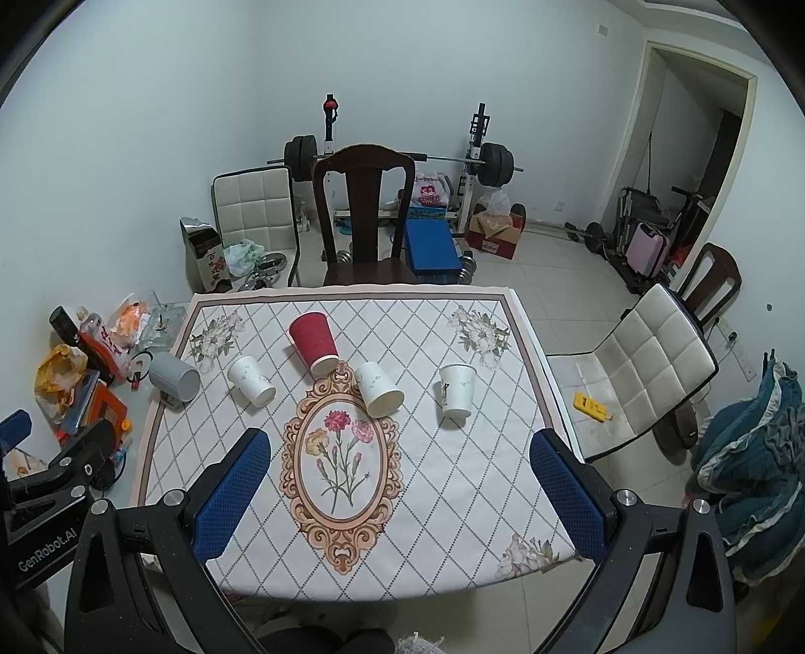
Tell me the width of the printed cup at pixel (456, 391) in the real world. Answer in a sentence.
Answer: To fit around the printed cup at pixel (456, 391), the fingers should spread 5.8 cm.
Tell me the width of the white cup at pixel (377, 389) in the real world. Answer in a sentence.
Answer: To fit around the white cup at pixel (377, 389), the fingers should spread 6.2 cm.
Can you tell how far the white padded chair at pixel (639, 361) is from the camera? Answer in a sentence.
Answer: Seen from the camera, the white padded chair at pixel (639, 361) lies at a depth of 87.1 cm.
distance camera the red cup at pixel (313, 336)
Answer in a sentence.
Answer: From where the picture was taken, the red cup at pixel (313, 336) is about 59.5 cm away.
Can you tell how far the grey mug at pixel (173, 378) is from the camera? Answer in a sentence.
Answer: The camera is separated from the grey mug at pixel (173, 378) by 49.8 cm.
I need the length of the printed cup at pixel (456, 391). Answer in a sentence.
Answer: The estimated length of the printed cup at pixel (456, 391) is 10.1 cm.
